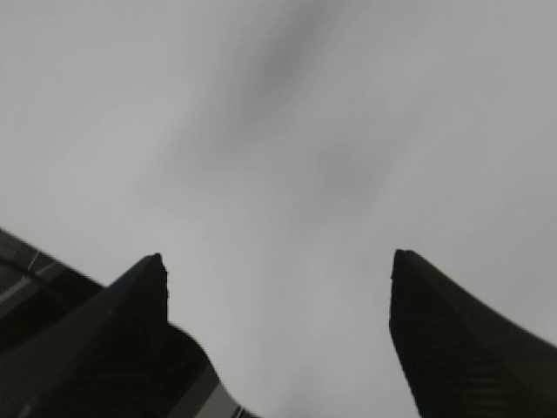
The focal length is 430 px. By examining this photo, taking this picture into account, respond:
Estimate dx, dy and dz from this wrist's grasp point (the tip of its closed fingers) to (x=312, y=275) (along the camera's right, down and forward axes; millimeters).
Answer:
(22, 29, 161)

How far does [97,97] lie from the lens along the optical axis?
0.304m

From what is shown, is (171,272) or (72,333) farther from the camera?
(171,272)

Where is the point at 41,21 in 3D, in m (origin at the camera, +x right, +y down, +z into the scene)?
(-0.175, -0.126, 0.315)

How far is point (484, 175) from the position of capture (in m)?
0.283

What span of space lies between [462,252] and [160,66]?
0.792ft

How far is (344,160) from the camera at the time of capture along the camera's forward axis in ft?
0.947

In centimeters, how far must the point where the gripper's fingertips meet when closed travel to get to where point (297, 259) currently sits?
16.4

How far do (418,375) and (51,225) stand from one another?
27.2 centimetres

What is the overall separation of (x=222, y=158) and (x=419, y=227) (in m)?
0.140

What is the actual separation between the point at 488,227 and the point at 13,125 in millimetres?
333

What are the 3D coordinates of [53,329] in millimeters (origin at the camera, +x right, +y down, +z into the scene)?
(-44, 26, 83)

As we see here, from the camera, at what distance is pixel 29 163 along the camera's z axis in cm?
30.1

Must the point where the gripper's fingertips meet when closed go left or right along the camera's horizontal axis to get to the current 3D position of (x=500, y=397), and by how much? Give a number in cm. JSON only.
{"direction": "right", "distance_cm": 3.4}

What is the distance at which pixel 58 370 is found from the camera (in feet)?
0.225

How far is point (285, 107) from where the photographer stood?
0.295m

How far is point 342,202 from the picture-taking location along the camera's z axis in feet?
0.938

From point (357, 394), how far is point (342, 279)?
0.236ft

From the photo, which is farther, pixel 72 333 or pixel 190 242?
pixel 190 242

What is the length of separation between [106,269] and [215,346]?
90 millimetres

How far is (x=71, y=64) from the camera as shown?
1.012ft

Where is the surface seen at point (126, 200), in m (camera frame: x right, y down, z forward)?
(-0.106, 0.005, 0.295)

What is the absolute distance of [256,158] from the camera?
29.2 cm

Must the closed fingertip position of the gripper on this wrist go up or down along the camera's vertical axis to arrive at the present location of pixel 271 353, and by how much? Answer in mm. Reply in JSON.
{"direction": "down", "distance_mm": 79}
